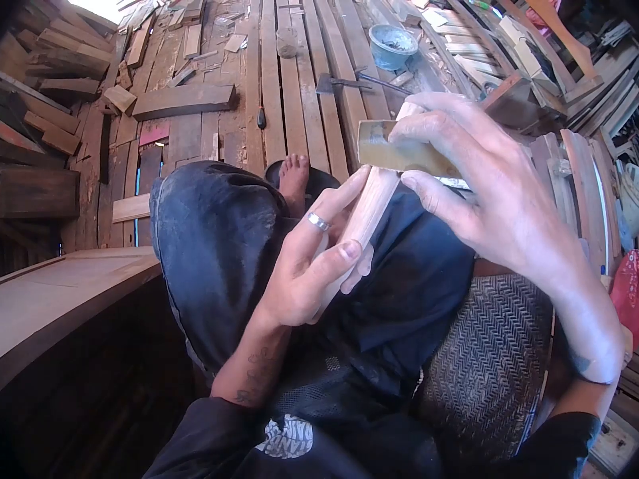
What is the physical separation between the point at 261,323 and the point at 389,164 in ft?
0.626

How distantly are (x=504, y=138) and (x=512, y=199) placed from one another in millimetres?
41

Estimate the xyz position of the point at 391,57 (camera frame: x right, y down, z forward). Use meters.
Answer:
(0.421, -1.083, 1.114)

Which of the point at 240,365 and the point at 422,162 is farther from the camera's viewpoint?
the point at 240,365

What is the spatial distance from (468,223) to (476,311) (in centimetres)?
26.0

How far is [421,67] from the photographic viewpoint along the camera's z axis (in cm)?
110.1

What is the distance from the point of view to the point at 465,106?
0.126 meters

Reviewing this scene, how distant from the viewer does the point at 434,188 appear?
6.23 inches

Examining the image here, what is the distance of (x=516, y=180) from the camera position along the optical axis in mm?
106

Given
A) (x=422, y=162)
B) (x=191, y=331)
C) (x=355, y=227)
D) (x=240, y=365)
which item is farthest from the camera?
(x=191, y=331)

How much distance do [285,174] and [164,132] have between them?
0.797 metres

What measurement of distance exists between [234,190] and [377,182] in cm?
15.8

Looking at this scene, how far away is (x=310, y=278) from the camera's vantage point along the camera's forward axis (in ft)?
0.599

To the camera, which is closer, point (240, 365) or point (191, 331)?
point (240, 365)

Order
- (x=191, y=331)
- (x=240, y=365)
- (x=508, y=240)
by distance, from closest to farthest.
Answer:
(x=508, y=240) < (x=240, y=365) < (x=191, y=331)

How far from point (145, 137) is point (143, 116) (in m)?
0.137

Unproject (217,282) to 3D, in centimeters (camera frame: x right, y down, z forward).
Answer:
(-11.8, 5.0, 26.5)

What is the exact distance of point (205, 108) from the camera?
3.267 feet

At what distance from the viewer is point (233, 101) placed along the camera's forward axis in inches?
39.09

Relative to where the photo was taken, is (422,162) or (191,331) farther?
(191,331)

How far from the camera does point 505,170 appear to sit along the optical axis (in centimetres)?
10.6

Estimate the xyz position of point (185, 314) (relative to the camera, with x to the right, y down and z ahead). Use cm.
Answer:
(-18.0, 10.1, 28.3)

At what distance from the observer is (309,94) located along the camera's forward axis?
94.8 centimetres
